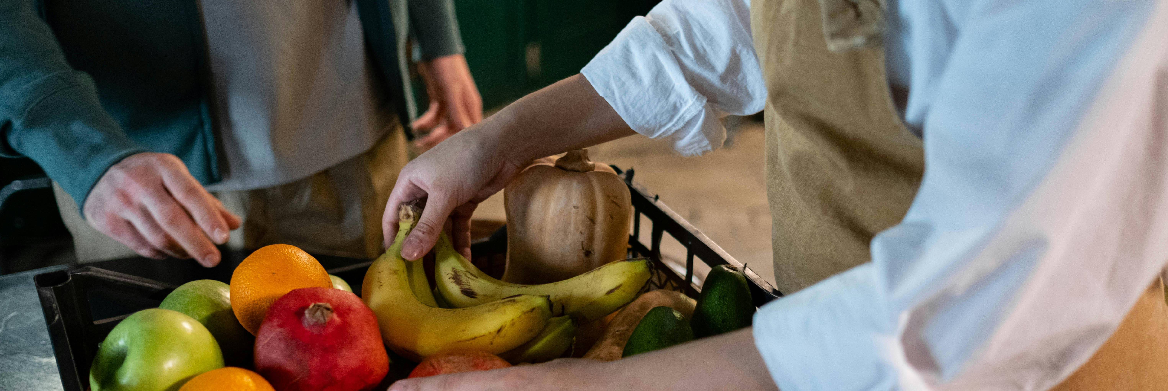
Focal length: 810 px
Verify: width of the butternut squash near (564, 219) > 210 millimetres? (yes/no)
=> No
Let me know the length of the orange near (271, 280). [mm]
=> Approx. 69 millimetres
